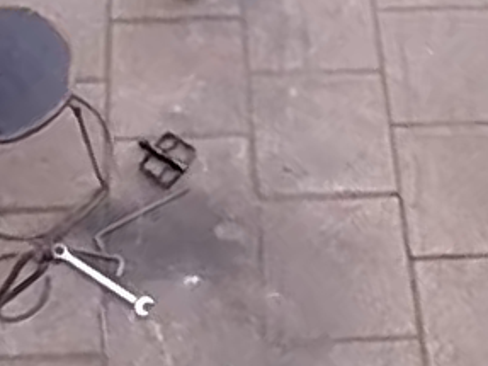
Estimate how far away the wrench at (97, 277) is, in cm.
159.9
